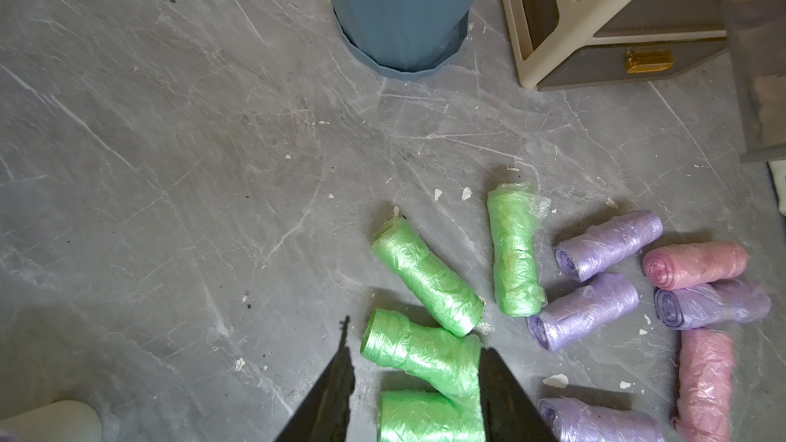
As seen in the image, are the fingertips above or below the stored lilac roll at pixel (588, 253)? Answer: The fingertips appear below the stored lilac roll at pixel (588, 253) in the image.
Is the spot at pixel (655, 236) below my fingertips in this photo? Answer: No.
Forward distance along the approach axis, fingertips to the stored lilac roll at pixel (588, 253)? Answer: 15.5 cm from the fingertips.
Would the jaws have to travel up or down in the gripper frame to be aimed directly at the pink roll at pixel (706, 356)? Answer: In gripper coordinates, the vertical direction toward the pink roll at pixel (706, 356) is down.
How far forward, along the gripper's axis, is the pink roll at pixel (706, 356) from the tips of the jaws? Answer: About 12.5 cm, forward only.
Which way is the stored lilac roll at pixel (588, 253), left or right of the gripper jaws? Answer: Going by the photo, right.
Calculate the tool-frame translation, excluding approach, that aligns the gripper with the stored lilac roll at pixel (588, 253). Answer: It's 16.1 cm right and 7.4 cm down in the gripper's frame.
